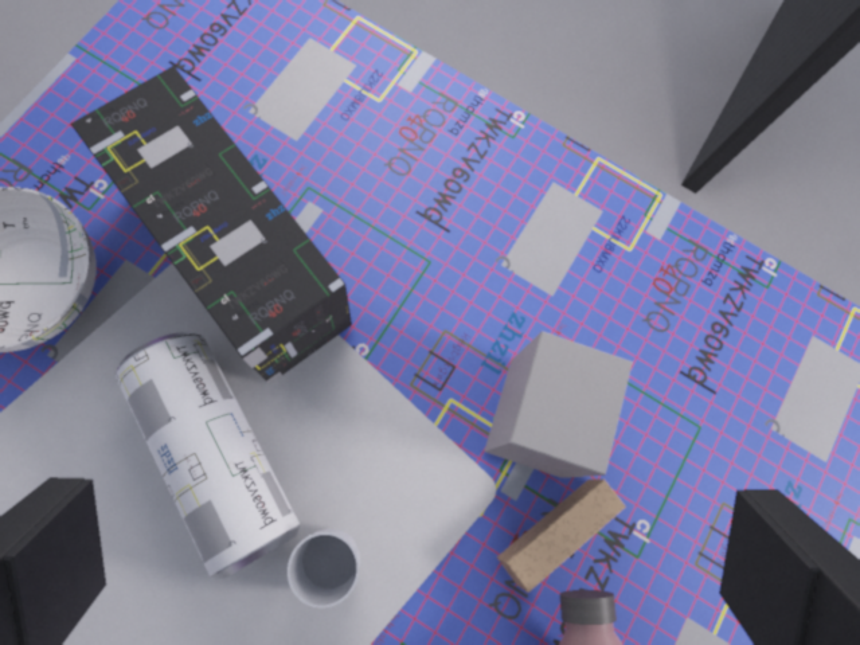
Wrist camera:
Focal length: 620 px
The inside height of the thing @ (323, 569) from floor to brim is 0.048 metres.
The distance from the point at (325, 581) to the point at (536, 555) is 0.125 metres.
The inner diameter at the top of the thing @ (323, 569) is 0.035 metres.
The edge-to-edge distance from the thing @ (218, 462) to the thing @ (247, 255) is 0.014 metres.
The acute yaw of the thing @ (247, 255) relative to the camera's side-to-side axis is 52 degrees.
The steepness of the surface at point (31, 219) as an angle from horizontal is 45 degrees.
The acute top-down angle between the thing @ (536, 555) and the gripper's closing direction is 38 degrees.
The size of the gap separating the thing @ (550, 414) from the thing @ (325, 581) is 0.096 metres.
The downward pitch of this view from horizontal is 74 degrees.
